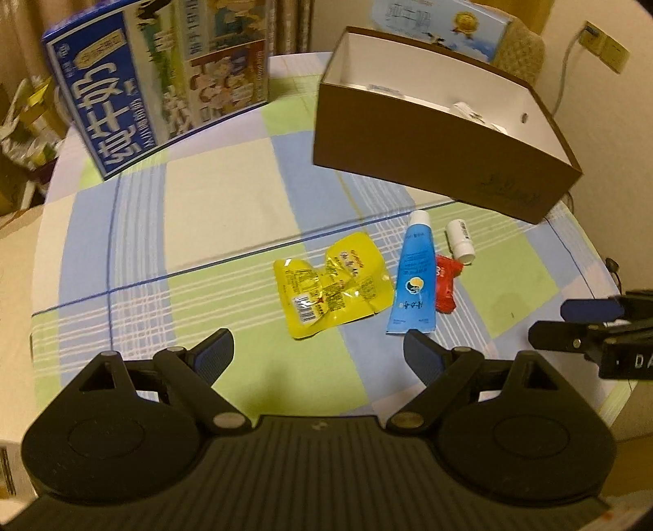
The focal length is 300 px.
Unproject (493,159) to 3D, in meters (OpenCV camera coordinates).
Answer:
(0.200, -0.128, 0.299)

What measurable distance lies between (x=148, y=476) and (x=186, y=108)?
1.391 ft

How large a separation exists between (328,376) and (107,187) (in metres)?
0.371

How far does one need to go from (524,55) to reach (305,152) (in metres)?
0.794

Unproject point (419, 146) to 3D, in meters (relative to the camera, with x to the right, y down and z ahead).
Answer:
(0.111, -0.139, 0.313)

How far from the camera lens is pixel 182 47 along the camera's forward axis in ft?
0.865

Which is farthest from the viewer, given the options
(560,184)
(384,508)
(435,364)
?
(560,184)

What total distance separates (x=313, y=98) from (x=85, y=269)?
0.421 meters

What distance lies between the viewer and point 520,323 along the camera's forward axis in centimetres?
29.7

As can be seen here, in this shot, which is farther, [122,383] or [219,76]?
[219,76]

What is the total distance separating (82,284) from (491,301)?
1.534ft

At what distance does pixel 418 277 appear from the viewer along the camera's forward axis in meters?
0.288

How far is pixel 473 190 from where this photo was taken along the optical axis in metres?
0.354

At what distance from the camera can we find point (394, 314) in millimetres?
284

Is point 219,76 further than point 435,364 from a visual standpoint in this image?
Yes

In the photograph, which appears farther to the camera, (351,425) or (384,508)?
(351,425)

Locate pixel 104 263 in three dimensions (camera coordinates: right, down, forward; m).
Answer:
(-0.248, -0.008, 0.286)

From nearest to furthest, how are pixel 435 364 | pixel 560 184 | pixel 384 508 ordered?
1. pixel 384 508
2. pixel 435 364
3. pixel 560 184

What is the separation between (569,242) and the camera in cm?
36.5

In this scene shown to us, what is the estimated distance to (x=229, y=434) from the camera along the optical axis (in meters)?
0.058

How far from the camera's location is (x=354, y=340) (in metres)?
0.279

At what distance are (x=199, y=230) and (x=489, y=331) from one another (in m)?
0.336

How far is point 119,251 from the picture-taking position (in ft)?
0.966
